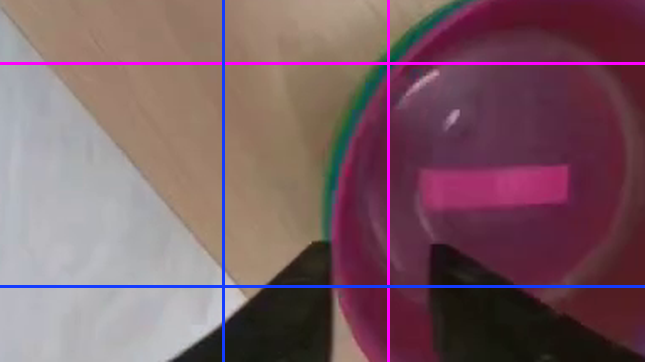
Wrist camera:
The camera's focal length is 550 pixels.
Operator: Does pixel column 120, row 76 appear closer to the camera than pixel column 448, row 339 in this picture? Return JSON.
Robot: {"estimate": false}
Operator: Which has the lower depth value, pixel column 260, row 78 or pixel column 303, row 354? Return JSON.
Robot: {"estimate": "pixel column 303, row 354"}
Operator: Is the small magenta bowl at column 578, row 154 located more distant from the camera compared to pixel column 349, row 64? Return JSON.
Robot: {"estimate": false}
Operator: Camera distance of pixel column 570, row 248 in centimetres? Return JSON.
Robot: {"estimate_cm": 15.5}
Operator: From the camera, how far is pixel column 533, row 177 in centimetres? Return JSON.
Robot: {"estimate_cm": 15.3}
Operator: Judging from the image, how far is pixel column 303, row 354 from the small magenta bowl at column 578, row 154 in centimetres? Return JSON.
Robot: {"estimate_cm": 11.5}
